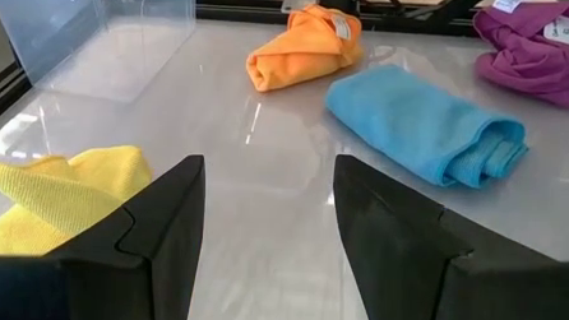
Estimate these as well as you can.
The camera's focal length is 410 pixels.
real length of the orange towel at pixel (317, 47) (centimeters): 14
